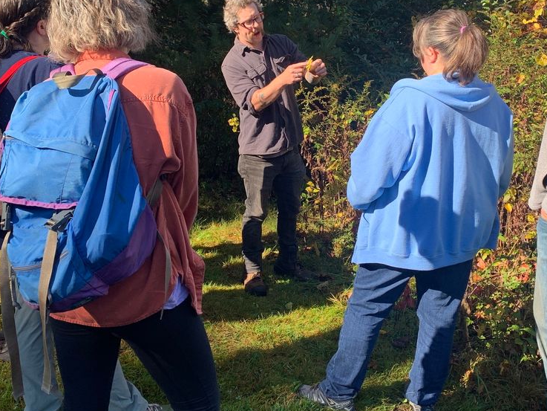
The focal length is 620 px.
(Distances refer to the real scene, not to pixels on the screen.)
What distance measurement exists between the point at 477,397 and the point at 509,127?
1385 mm

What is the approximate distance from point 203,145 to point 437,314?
13.6ft

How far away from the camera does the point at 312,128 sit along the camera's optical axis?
5172mm

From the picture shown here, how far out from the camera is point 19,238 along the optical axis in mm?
1703

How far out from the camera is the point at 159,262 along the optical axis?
1.77m

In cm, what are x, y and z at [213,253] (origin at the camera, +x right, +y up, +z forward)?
(-50, -39, 522)

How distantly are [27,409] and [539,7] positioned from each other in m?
3.99

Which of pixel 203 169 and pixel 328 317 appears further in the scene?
pixel 203 169

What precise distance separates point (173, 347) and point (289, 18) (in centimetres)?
483

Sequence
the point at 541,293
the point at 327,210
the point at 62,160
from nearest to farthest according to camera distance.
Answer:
1. the point at 62,160
2. the point at 541,293
3. the point at 327,210

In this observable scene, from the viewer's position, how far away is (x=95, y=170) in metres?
1.60

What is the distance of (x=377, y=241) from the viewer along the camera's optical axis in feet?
8.85

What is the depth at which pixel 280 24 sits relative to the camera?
5.91 metres

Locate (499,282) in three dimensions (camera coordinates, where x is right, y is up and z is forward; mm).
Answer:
(1218, -407, 3435)

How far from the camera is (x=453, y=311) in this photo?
283 centimetres

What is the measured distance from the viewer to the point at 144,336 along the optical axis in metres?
1.81

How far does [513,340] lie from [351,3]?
4481 mm

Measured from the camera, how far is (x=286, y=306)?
4252 mm

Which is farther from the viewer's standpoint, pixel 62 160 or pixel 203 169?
pixel 203 169

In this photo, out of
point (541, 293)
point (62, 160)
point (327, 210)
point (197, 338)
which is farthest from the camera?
point (327, 210)

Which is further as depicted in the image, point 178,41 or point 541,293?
point 178,41

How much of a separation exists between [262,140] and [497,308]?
5.89ft

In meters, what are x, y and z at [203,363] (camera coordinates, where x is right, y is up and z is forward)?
(-0.21, -0.47, 1.90)
